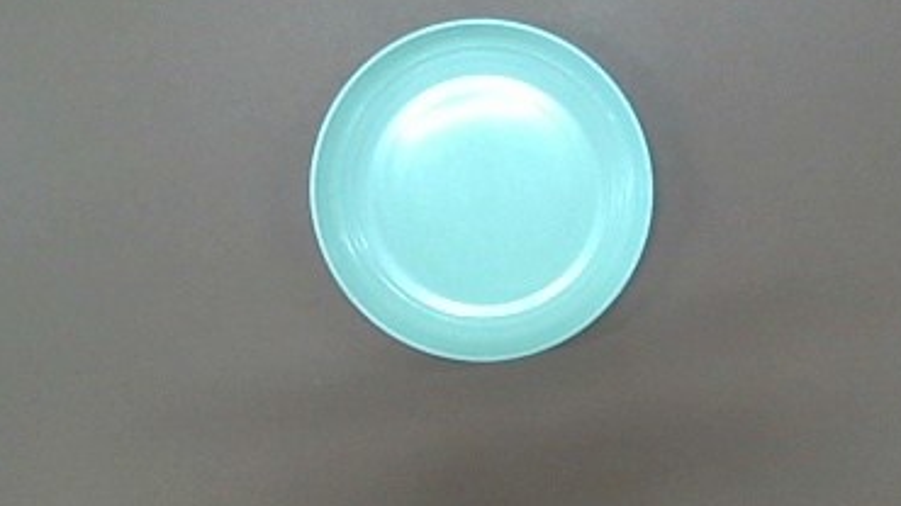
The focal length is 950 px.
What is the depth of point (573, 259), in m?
0.562
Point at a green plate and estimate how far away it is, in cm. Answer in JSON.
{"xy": [480, 176], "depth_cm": 55.7}
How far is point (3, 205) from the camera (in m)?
0.571
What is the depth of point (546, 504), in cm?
58.8
